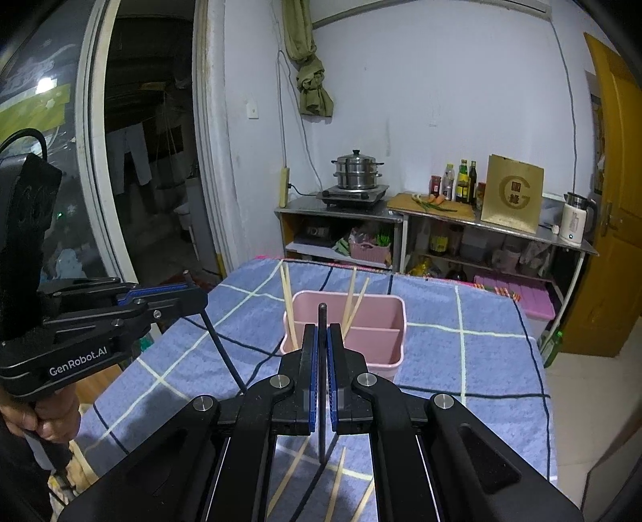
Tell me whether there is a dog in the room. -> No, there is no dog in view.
Estimate how far from the lens the blue checked cloth near (461, 361) is. Use centimeters. Leave out the unit. -> 35.4
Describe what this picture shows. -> A robot gripper is held over a table with a blue checked cloth, a pink container and some chopsticks, in a room with a cooking pot, bottles and a kettle along the back wall.
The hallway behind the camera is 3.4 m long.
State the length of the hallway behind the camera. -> 3.4 m
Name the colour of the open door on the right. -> Orange-brown
Distance of the pink divided utensil holder near (380, 321) from the lens, in centimeters? Leave out the unit. -> 33.8
